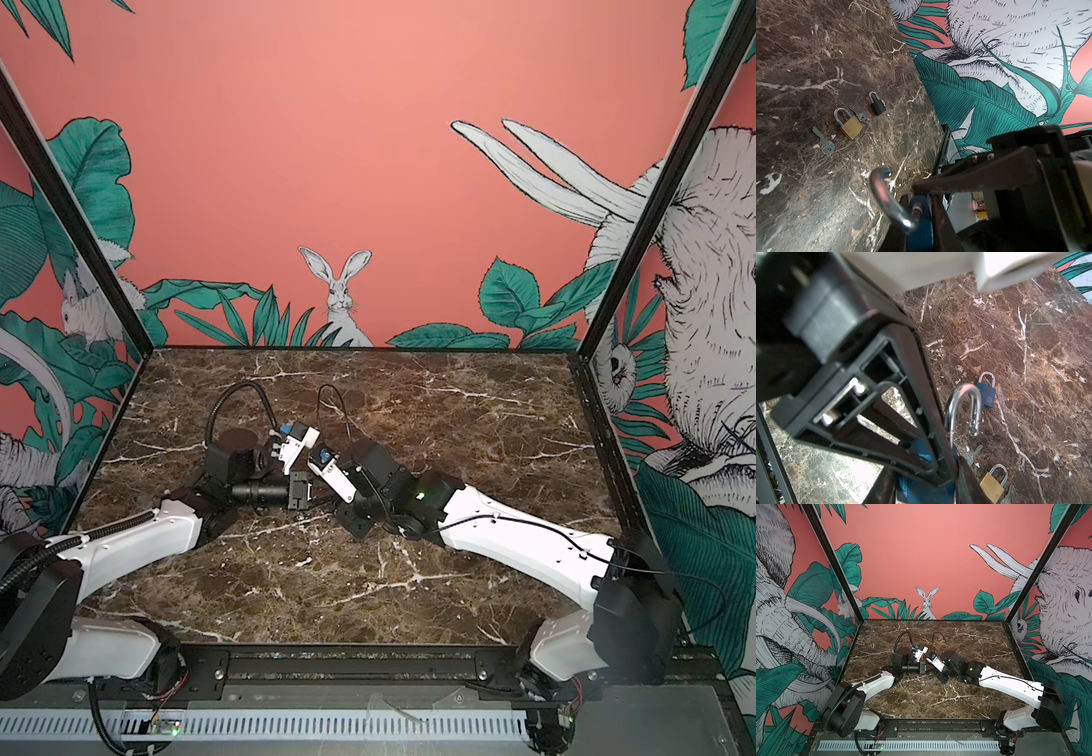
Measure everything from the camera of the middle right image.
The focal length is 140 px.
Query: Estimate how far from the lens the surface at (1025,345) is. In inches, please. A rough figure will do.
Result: about 12 in
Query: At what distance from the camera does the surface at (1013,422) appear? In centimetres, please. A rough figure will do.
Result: about 26 cm
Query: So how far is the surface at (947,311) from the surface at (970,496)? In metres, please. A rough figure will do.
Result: about 0.32 m
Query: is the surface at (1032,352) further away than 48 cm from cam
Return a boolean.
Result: false
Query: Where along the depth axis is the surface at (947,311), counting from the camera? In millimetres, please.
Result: about 322 mm
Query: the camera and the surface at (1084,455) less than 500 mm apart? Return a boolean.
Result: true
